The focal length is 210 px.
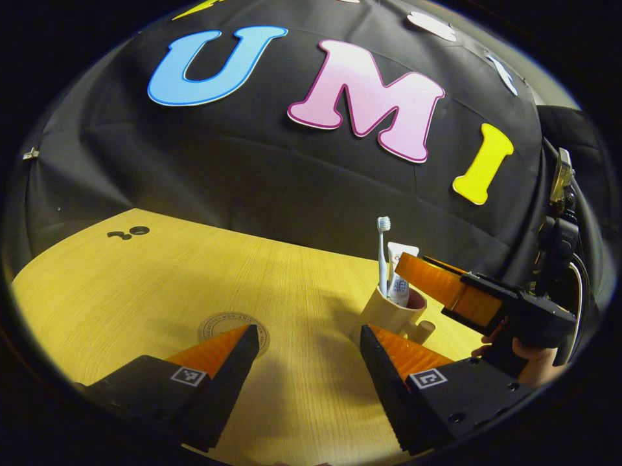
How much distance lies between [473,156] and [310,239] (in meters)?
0.568

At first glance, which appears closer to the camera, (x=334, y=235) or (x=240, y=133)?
(x=240, y=133)

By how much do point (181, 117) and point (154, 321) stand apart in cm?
47.7

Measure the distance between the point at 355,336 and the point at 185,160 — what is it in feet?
1.784

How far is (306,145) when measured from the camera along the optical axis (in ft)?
1.387

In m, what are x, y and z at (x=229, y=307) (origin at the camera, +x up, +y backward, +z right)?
(-0.119, -0.258, -0.116)

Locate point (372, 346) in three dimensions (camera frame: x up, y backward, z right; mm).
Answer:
(-83, -111, 40)

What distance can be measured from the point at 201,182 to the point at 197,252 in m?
0.208

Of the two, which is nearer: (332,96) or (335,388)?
(335,388)

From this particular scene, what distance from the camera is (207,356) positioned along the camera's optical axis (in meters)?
0.086

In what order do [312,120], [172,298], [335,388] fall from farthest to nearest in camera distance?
1. [312,120]
2. [172,298]
3. [335,388]

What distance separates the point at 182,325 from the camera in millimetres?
193

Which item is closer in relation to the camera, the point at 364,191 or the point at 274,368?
the point at 274,368

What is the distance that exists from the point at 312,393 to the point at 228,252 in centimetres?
34.6

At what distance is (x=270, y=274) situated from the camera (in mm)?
383

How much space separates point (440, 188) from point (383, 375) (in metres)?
0.568

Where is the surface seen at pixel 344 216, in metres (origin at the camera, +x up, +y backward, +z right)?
(0.049, -0.531, 0.086)

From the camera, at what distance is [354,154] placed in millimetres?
440

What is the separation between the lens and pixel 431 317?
1.105 feet

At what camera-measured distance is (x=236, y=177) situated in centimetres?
45.4

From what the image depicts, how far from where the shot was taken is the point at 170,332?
17.5cm

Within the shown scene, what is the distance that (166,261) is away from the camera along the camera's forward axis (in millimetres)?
307

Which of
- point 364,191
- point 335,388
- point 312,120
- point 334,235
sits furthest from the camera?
point 334,235
